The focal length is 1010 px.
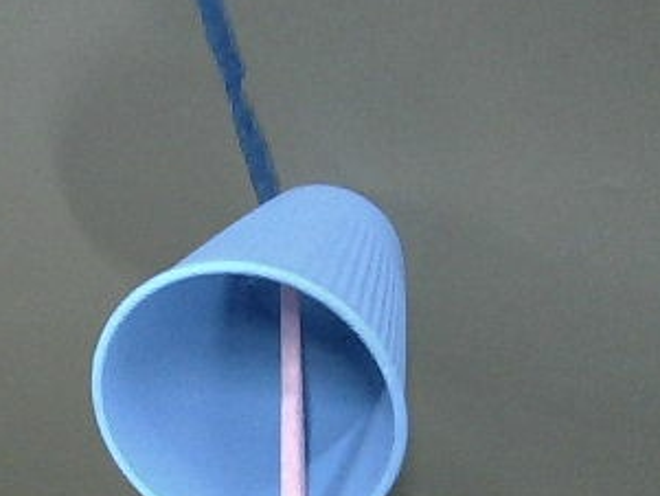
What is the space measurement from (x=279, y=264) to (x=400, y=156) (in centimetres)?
10.6

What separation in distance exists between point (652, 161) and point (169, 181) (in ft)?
0.52

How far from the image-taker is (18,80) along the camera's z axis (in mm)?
359

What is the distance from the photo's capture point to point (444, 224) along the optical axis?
347mm

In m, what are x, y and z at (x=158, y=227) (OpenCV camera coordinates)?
(-0.063, -0.008, 0.369)

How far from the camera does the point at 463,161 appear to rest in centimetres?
33.8

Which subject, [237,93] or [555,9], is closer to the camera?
[555,9]

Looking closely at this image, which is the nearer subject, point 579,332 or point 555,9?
point 555,9

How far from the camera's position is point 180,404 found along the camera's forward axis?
0.30m

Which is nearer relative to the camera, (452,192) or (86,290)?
(452,192)

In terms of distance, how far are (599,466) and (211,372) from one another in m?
0.14

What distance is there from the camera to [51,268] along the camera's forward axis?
0.39 meters

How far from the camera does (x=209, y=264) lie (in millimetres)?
246

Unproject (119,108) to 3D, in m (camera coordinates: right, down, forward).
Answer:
(-0.074, -0.049, 0.355)

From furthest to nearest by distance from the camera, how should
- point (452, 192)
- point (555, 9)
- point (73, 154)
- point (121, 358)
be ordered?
1. point (73, 154)
2. point (452, 192)
3. point (555, 9)
4. point (121, 358)

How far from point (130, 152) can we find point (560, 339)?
0.531ft

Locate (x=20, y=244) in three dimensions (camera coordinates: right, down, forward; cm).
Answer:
(-12.0, -0.2, 38.3)

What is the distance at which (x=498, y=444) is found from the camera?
37.1cm

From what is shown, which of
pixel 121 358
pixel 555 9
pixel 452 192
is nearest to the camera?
pixel 121 358

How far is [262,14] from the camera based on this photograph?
33.4 centimetres

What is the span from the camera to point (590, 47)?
0.32m

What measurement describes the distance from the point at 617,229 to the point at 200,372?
0.14m

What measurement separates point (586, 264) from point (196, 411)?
0.443 feet
